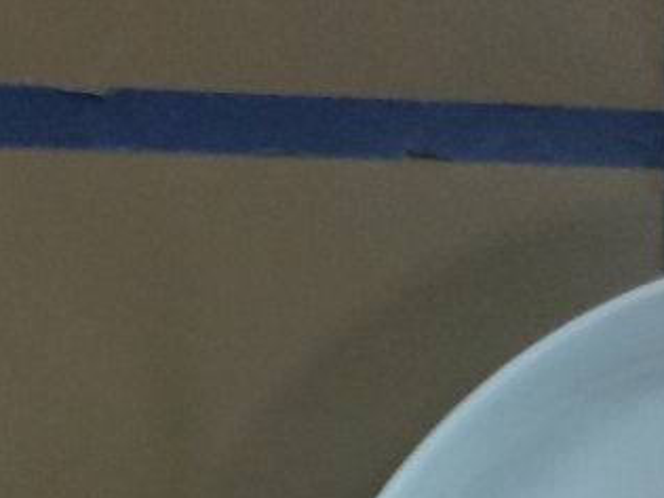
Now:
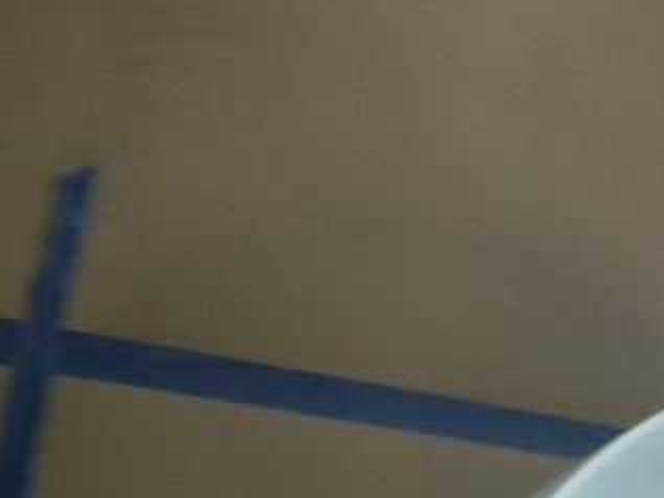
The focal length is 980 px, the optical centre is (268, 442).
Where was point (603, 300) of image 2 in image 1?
out of view
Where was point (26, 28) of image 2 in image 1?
out of view
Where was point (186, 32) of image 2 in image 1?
out of view
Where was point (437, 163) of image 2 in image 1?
out of view
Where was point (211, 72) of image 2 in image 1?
out of view
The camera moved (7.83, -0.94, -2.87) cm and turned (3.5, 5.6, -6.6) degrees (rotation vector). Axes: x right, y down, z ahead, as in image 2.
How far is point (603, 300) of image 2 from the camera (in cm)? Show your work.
Match in image 1: out of view, so can't triangulate
Estimated depth ≈ 22.9 cm
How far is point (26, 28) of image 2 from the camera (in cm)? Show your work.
Match in image 1: out of view, so can't triangulate
Estimated depth ≈ 19.7 cm
